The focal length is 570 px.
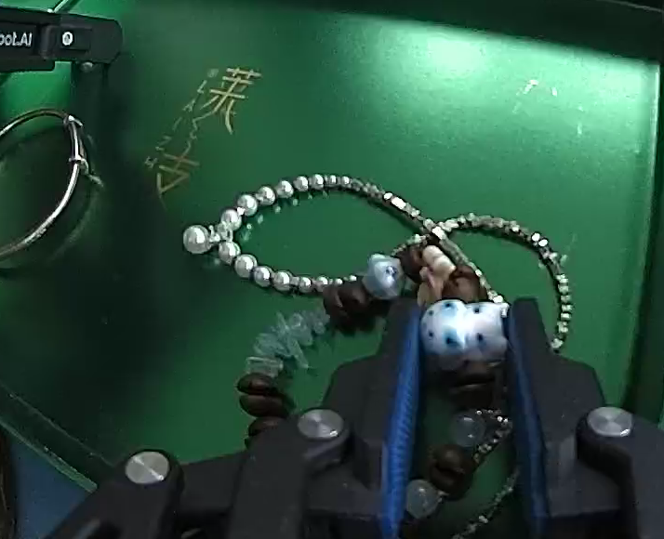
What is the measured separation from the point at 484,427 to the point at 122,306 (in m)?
0.106

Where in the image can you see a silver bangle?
(21, 189)

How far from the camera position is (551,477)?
6.9 centimetres

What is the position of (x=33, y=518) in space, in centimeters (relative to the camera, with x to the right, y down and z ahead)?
(-8.7, 7.2, 13.4)

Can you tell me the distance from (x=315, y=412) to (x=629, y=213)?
10.8cm

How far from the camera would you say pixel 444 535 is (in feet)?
0.375

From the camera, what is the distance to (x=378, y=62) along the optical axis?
0.188 m

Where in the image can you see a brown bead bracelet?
[351,305]

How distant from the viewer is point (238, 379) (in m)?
0.144

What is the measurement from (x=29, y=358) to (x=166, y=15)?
15.7 cm

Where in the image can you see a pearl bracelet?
[268,230]

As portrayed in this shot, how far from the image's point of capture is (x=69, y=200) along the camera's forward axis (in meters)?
0.180

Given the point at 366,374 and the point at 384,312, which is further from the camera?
the point at 384,312

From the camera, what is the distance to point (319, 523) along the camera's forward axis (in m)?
0.070

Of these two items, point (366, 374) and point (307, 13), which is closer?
point (366, 374)

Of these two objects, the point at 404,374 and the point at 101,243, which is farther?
the point at 101,243

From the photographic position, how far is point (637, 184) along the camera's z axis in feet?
0.477

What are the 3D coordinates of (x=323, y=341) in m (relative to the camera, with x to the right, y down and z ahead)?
(-0.003, 0.018, 0.141)

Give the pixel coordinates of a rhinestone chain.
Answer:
[547,254]

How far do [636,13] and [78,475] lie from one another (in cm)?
23.0

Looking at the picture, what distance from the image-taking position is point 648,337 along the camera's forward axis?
0.115 meters
